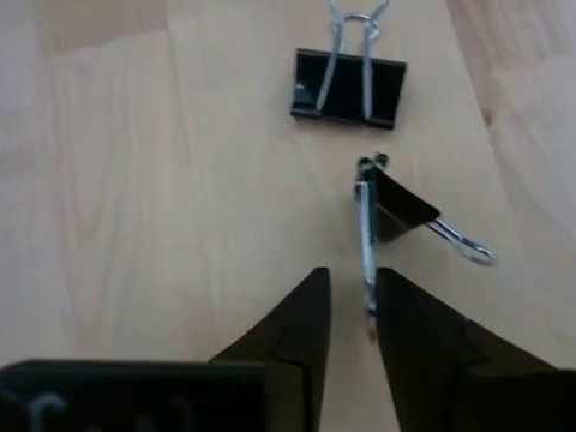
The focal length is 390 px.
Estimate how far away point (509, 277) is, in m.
0.11
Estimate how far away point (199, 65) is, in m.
0.13
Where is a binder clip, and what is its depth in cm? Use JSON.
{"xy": [347, 89], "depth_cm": 11.8}
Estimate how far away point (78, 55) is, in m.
0.13
